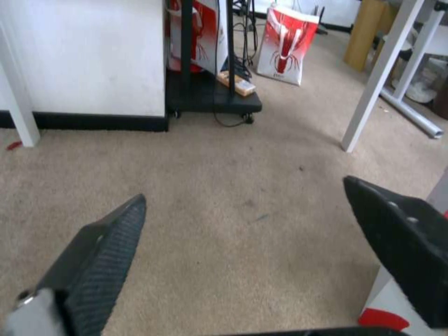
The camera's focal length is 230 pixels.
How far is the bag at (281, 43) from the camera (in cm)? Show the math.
True size: about 26.4 cm
Opposite edges: (262, 38), (307, 50)
Size in pixels = sqrt((307 - 262)^2 + (50 - 38)^2) = 47 px
Depth = focal length * true size / size in pixels = 230 * 26.4 / 47 = 129.2 cm
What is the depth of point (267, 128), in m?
1.030
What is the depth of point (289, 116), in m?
1.141
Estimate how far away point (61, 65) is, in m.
0.707
